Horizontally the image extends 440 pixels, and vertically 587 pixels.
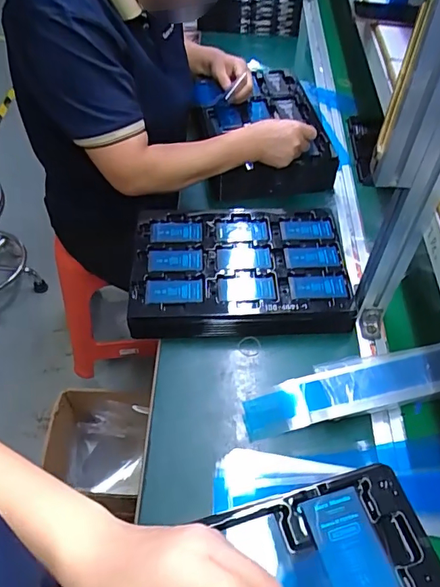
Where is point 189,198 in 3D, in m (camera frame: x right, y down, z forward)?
(-0.054, -0.168, 0.855)

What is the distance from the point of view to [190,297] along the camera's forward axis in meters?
0.700

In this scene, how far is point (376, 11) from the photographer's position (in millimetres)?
849

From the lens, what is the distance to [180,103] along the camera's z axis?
903mm

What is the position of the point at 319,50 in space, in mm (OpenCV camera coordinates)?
(256, -620, 1247)

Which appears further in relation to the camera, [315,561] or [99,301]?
[99,301]

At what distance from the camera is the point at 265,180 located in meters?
0.868

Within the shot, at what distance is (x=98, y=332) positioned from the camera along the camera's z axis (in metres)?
1.627

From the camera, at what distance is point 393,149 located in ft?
1.639

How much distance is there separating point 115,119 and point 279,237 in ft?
1.044

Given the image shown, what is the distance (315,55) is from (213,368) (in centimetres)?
95.3

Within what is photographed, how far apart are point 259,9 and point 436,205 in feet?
3.191

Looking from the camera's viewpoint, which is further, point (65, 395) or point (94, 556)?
point (65, 395)

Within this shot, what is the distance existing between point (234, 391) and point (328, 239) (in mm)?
293

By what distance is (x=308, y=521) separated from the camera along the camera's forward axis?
1.043 feet

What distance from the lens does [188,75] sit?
41.42 inches

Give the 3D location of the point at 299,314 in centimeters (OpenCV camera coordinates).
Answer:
(11.4, 3.1, 67.4)

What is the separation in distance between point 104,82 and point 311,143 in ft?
1.181

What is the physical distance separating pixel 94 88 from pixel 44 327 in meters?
0.953

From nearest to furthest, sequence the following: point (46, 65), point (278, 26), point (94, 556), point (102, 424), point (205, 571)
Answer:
point (205, 571) < point (94, 556) < point (46, 65) < point (102, 424) < point (278, 26)

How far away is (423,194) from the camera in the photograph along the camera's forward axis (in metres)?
0.538

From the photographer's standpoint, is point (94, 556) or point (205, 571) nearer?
point (205, 571)

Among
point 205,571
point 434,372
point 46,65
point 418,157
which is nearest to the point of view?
point 205,571
